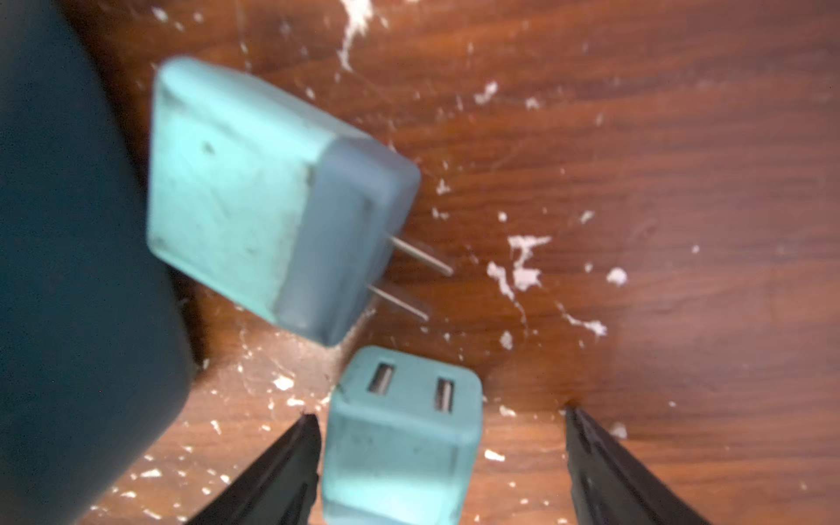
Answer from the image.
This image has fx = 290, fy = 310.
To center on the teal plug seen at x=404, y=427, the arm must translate left.
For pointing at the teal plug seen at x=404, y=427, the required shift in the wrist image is up.
